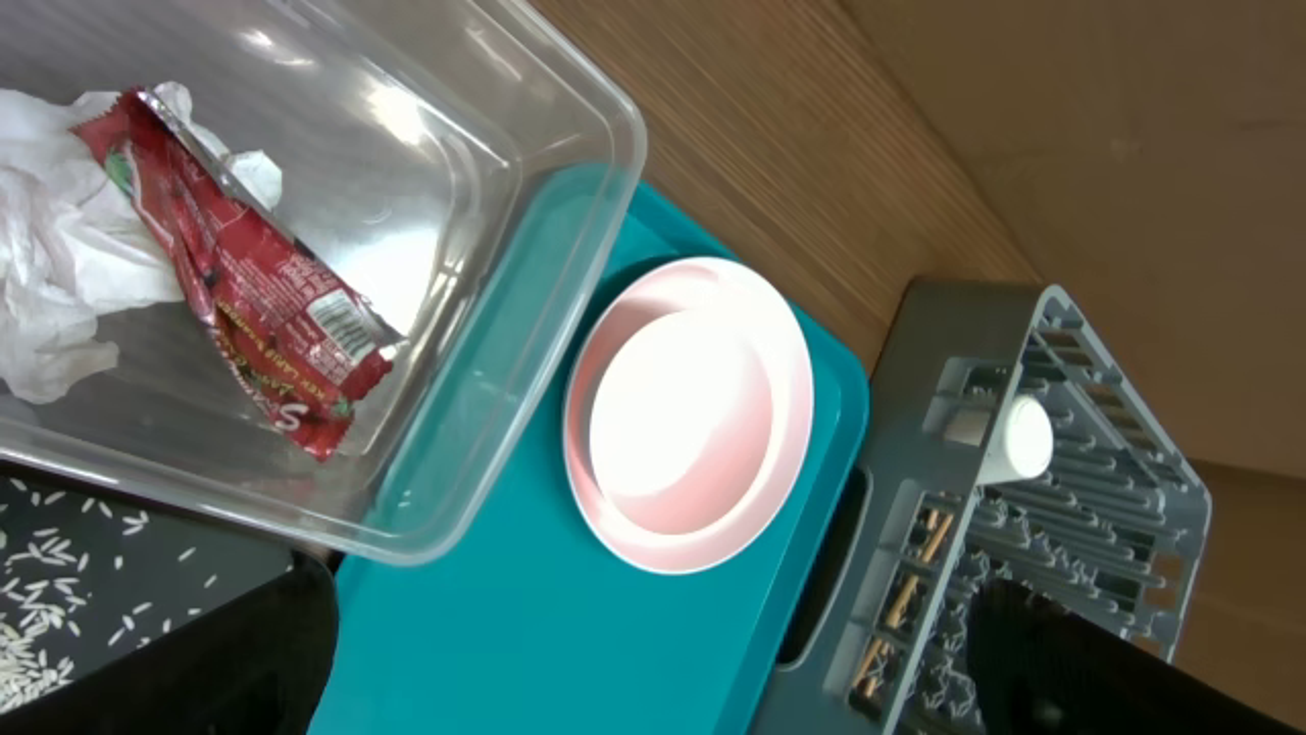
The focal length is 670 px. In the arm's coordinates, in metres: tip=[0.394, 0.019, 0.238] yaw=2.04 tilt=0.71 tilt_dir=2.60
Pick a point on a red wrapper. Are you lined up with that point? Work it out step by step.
Red wrapper: pixel (292, 323)
Where the gripper would land, going straight down: (341, 404)
Error right in the picture ≈ -0.016 m
Error up in the picture ≈ 0.034 m
Picture right, in the arm's axes = (cos(yaw), sin(yaw)) = (cos(2.04), sin(2.04)) = (-0.452, 0.892)
Picture up, in the arm's axes = (-sin(yaw), cos(yaw)) = (-0.892, -0.452)
Move = error right · picture right + error up · picture up = -0.016 · (-0.452, 0.892) + 0.034 · (-0.892, -0.452) = (-0.023, -0.030) m
New position = tip + move = (0.394, 0.019) + (-0.023, -0.030) = (0.371, -0.011) m
Distance to move = √((-0.023)² + (-0.030)²) = 0.038 m
Lined up (within 0.02 m)? 0.038 ≥ 0.02, so no
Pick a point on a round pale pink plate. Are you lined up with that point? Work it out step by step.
Round pale pink plate: pixel (709, 286)
Where the gripper would land, going straight down: (341, 404)
Error right in the picture ≈ 0.202 m
Error up in the picture ≈ 0.052 m
Picture right, in the arm's axes = (cos(yaw), sin(yaw)) = (cos(2.04), sin(2.04)) = (-0.452, 0.892)
Picture up, in the arm's axes = (-sin(yaw), cos(yaw)) = (-0.892, -0.452)
Move = error right · picture right + error up · picture up = 0.202 · (-0.452, 0.892) + 0.052 · (-0.892, -0.452) = (-0.138, 0.157) m
New position = tip + move = (0.394, 0.019) + (-0.138, 0.157) = (0.256, 0.176) m
Distance to move = √((-0.138)² + 0.157²) = 0.209 m
Lined up (within 0.02 m)? 0.209 ≥ 0.02, so no
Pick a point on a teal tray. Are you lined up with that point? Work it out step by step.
Teal tray: pixel (515, 640)
Where the gripper would land, going straight down: (341, 404)
Error right in the picture ≈ 0.086 m
Error up in the picture ≈ -0.139 m
Picture right, in the arm's axes = (cos(yaw), sin(yaw)) = (cos(2.04), sin(2.04)) = (-0.452, 0.892)
Picture up, in the arm's axes = (-sin(yaw), cos(yaw)) = (-0.892, -0.452)
Move = error right · picture right + error up · picture up = 0.086 · (-0.452, 0.892) + (-0.139) · (-0.892, -0.452) = (0.085, 0.140) m
New position = tip + move = (0.394, 0.019) + (0.085, 0.140) = (0.479, 0.159) m
Distance to move = √(0.085² + 0.140²) = 0.164 m
Lined up (within 0.02 m)? 0.164 ≥ 0.02, so no
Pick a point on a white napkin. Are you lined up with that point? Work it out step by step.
White napkin: pixel (84, 262)
Where the gripper would land, going straight down: (341, 404)
Error right in the picture ≈ -0.078 m
Error up in the picture ≈ 0.055 m
Picture right, in the arm's axes = (cos(yaw), sin(yaw)) = (cos(2.04), sin(2.04)) = (-0.452, 0.892)
Picture up, in the arm's axes = (-sin(yaw), cos(yaw)) = (-0.892, -0.452)
Move = error right · picture right + error up · picture up = -0.078 · (-0.452, 0.892) + 0.055 · (-0.892, -0.452) = (-0.014, -0.094) m
New position = tip + move = (0.394, 0.019) + (-0.014, -0.094) = (0.380, -0.075) m
Distance to move = √((-0.014)² + (-0.094)²) = 0.095 m
Lined up (within 0.02 m)? 0.095 ≥ 0.02, so no
